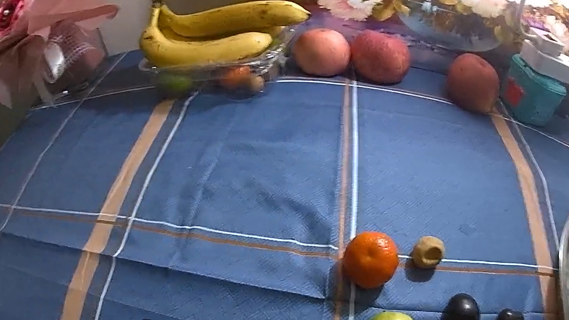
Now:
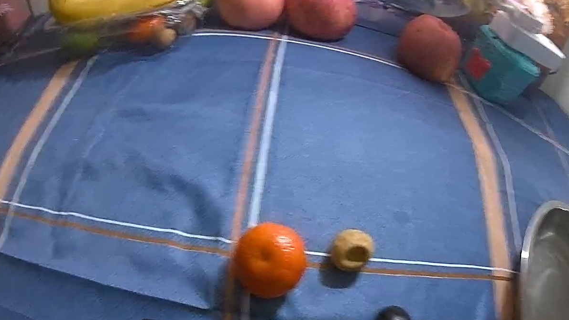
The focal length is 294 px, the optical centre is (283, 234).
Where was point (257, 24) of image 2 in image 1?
[330, 71]
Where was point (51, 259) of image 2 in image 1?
[179, 263]
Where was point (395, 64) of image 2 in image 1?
[446, 101]
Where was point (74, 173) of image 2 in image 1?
[194, 195]
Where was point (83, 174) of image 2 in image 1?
[202, 196]
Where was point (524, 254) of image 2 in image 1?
[561, 253]
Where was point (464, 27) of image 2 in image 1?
[498, 57]
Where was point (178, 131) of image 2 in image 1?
[284, 164]
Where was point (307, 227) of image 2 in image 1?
[394, 237]
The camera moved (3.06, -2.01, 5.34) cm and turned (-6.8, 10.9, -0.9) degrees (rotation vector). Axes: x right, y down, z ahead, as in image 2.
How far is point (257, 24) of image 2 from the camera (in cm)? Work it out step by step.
In image 1: (330, 71)
Lens distortion: too large to triangulate
Estimated depth ≈ 25.0 cm
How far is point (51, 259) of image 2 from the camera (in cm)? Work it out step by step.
In image 1: (179, 263)
Lens distortion: too large to triangulate
Estimated depth ≈ 14.9 cm
